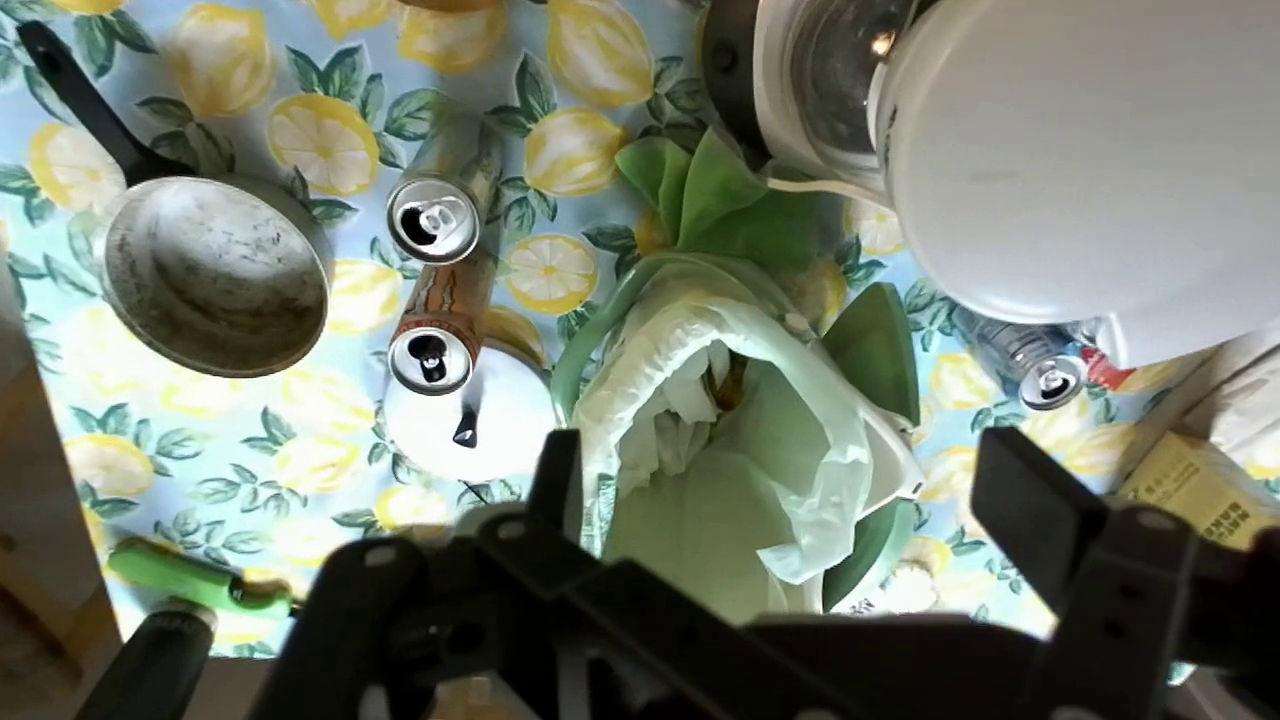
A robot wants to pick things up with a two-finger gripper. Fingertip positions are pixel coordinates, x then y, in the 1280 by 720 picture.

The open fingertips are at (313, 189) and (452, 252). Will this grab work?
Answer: No

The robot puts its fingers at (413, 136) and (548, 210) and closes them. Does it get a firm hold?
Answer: No

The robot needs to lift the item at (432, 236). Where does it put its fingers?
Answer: [[379, 175], [498, 235]]

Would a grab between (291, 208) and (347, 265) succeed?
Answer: No

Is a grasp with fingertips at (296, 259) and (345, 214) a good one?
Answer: Yes

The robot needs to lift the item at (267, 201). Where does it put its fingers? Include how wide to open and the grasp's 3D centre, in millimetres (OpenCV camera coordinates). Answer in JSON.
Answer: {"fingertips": [[275, 225], [341, 214]], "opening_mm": 50, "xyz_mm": [-255, -111, 556]}

